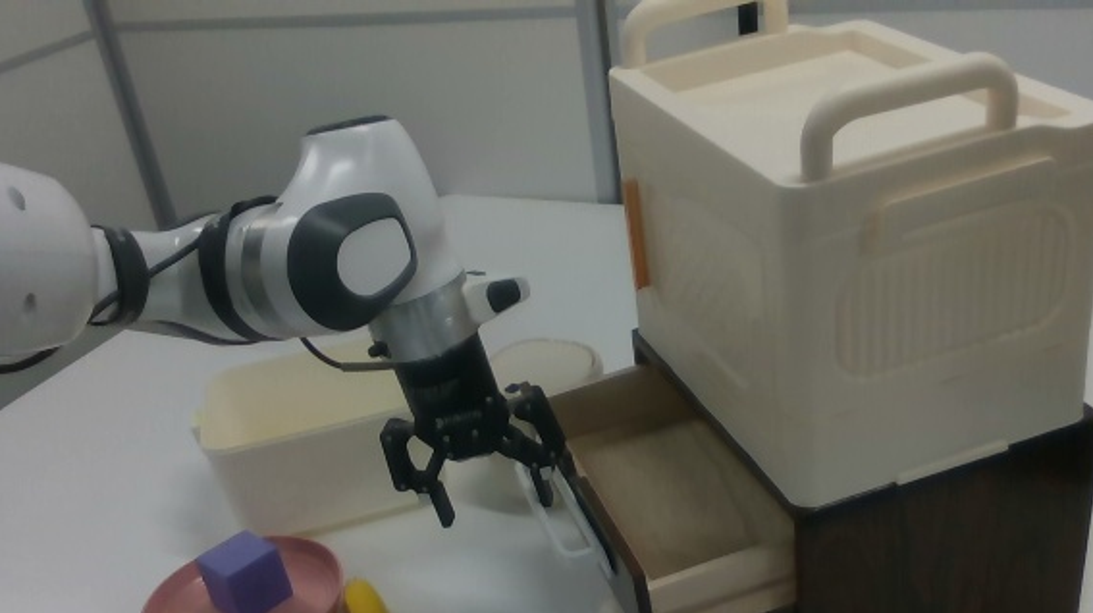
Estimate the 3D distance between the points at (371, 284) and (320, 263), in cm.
4.1
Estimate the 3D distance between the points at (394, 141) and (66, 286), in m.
0.295
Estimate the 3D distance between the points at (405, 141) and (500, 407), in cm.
22.2
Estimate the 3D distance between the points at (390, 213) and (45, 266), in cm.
26.6
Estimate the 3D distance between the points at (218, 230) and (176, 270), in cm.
4.2
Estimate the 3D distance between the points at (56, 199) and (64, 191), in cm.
1.6
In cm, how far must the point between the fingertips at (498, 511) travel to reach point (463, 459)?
6.1
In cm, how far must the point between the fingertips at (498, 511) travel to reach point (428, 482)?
6.6
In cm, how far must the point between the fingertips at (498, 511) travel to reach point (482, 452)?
6.7
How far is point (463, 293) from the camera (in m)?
0.907
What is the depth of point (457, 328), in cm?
90.3
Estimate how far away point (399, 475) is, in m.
0.994
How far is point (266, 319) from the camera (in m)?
0.816
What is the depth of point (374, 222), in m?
0.808
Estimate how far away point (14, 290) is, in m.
0.600
